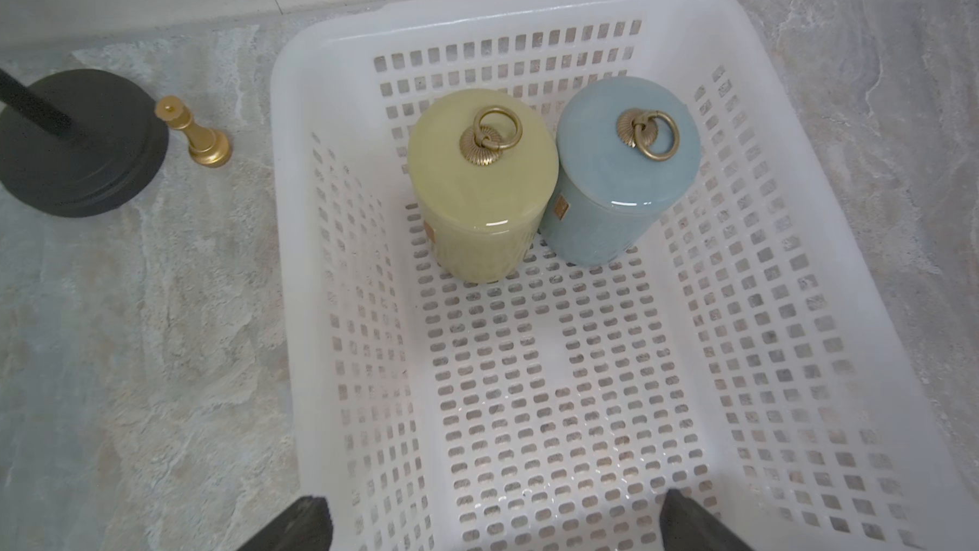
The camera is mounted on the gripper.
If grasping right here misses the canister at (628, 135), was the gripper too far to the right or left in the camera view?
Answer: left
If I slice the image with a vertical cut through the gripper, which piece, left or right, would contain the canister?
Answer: right
